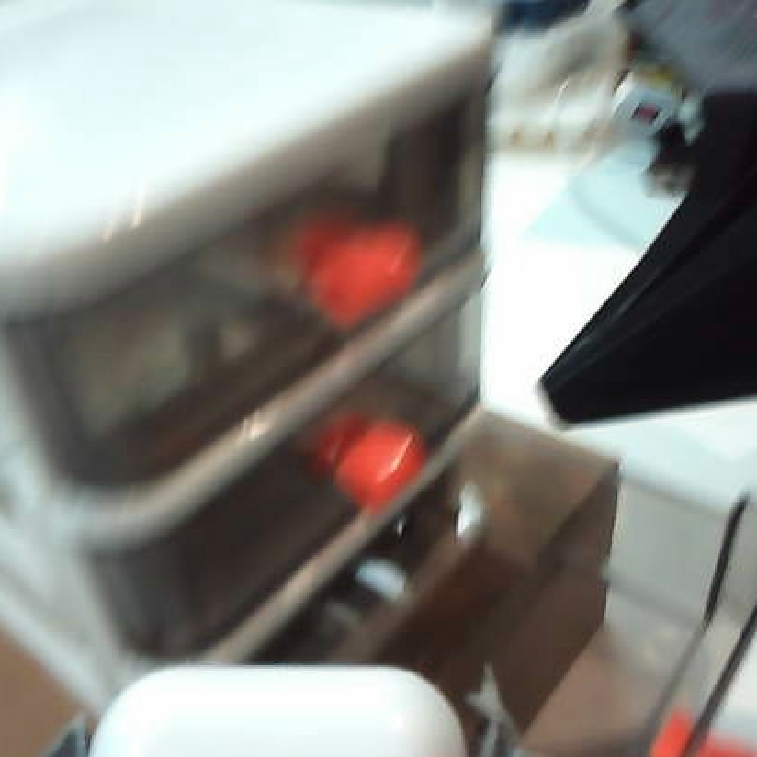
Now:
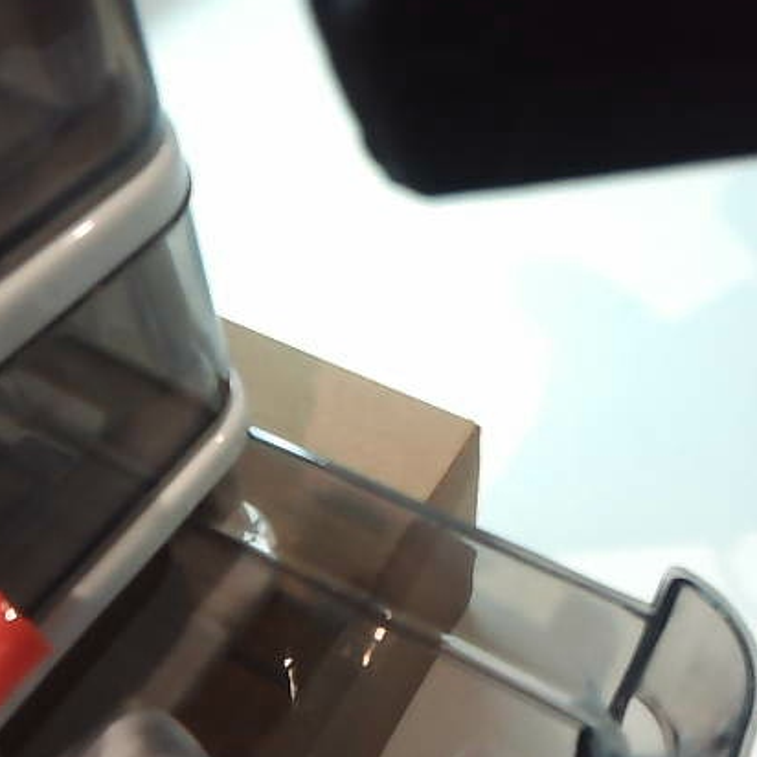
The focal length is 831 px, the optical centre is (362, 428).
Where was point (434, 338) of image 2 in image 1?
[576, 437]
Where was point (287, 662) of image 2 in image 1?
[489, 587]
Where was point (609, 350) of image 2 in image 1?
[718, 452]
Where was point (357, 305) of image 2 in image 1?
[514, 411]
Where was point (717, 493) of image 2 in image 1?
out of view
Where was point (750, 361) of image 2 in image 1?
out of view
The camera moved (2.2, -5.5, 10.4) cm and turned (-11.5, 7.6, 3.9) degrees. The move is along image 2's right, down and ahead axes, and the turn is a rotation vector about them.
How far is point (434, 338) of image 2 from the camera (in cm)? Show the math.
Same point in image 1: (576, 437)
Lens distortion: small
With the camera's turn undone = (576, 437) rotated by (11.5, -7.6, -3.9) degrees = (459, 259)
Disparity in y = 259 - 338 = -79 px
Pixels from centre = 259 - 428 = -169 px
Depth = (focal length * move down - pixels from centre * move ahead) / disparity = (831 * (-5.5) - (-169) * 10.4) / (-79) = (-4570.5 - (-1757.6)) / (-79) = -2812.9 / (-79) = 35.6 cm
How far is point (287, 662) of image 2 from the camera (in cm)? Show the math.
Same point in image 1: (489, 587)
Lens distortion: small
With the camera's turn undone = (489, 587) rotated by (11.5, -7.6, -3.9) degrees = (381, 412)
Disparity in y = 412 - 662 = -250 px
Pixels from centre = 412 - 428 = -16 px
Depth = (focal length * move down - pixels from centre * move ahead) / disparity = (831 * (-5.5) - (-16) * 10.4) / (-250) = (-4570.5 - (-166.4)) / (-250) = -4404.1 / (-250) = 17.6 cm
